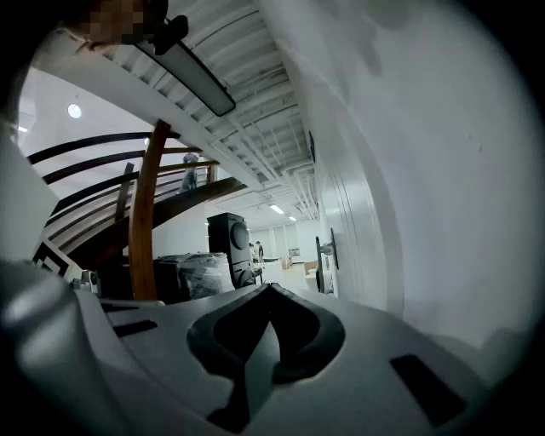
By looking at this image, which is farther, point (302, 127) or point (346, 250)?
point (302, 127)

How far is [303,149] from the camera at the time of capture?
1.854m

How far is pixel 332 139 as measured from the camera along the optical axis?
1.220ft

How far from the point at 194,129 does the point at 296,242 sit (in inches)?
226.50

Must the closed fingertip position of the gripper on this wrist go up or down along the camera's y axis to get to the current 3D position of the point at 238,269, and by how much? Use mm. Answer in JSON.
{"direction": "down", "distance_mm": 716}

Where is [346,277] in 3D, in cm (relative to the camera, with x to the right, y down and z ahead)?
(42.4, 32.1, 63.2)

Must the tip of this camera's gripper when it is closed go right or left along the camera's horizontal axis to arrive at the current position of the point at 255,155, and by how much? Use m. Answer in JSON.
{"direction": "left", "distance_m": 0.218}

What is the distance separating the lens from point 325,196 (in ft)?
3.026

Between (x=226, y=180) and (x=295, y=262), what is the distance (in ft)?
16.793

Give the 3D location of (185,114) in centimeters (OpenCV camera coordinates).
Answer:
(-93.1, -115.0, 100.8)

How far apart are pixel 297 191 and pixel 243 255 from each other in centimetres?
185.7

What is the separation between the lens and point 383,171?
0.155m

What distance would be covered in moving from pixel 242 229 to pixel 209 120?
5.635 feet

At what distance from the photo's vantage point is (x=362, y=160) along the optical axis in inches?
8.61

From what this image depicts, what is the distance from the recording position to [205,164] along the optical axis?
1437 mm

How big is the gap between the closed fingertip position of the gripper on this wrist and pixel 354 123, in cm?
30.5

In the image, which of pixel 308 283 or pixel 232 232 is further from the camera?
pixel 308 283

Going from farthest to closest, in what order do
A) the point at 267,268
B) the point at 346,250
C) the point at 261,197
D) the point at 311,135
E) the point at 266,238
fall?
the point at 266,238 > the point at 267,268 > the point at 261,197 > the point at 311,135 > the point at 346,250

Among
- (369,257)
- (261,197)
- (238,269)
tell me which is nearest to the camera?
(369,257)

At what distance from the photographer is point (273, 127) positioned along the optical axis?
1461mm

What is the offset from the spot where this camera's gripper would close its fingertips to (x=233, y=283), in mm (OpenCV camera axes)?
(-544, 893, 1653)

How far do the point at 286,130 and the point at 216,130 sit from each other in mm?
923

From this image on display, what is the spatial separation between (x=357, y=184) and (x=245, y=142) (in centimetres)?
155.6

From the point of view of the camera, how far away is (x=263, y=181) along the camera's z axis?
258.4cm

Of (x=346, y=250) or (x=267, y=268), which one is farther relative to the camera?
(x=267, y=268)

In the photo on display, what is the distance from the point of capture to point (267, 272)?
193.33 inches

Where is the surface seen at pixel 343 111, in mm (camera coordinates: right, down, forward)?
(157, -237, 207)
